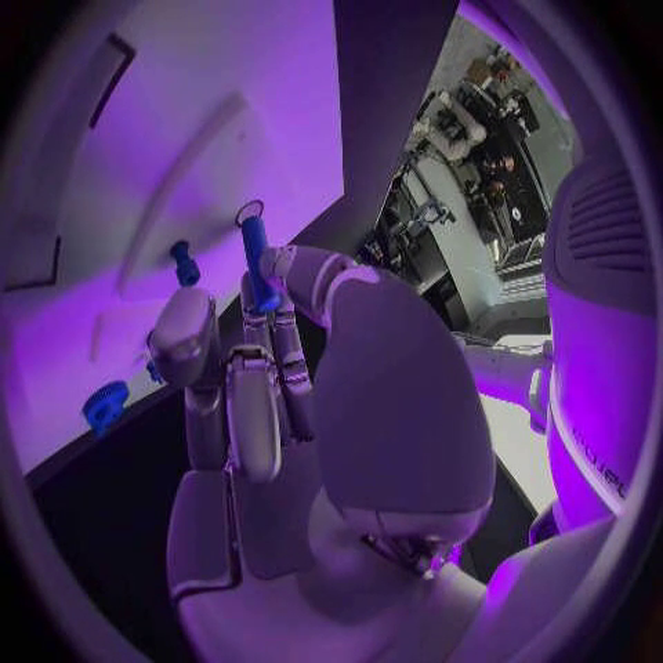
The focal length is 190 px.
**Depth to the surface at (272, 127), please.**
0.073 m

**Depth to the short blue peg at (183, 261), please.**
0.084 m

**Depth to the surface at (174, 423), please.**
0.316 m

